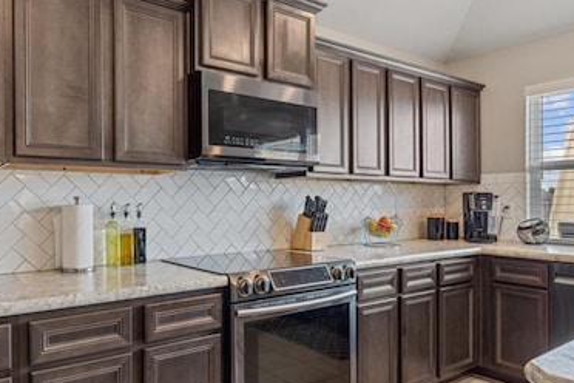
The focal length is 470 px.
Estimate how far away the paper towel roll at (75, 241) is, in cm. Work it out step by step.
Endpoints: (77, 202), (77, 272)
Physical span ~ 33.5 cm
Span in the image = 272 - 202 = 70 px
Distance from the camera = focal length * physical span / span in the image = 470 * 33.5 / 70 = 224.9 cm
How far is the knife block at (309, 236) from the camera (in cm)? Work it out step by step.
Endpoints: (303, 214), (303, 251)
Physical span ~ 25.2 cm
Span in the image = 251 - 214 = 37 px
Distance from the camera = focal length * physical span / span in the image = 470 * 25.2 / 37 = 320.1 cm
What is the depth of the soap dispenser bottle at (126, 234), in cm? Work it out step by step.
Endpoints: (125, 204), (127, 265)
Physical span ~ 33.4 cm
Span in the image = sqrt((127 - 125)**2 + (265 - 204)**2) = 61 px
Distance from the camera = focal length * physical span / span in the image = 470 * 33.4 / 61 = 257.3 cm
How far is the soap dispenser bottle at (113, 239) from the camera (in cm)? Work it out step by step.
Endpoints: (112, 203), (113, 266)
Physical span ~ 33.8 cm
Span in the image = sqrt((113 - 112)**2 + (266 - 203)**2) = 63 px
Distance from the camera = focal length * physical span / span in the image = 470 * 33.8 / 63 = 252.2 cm
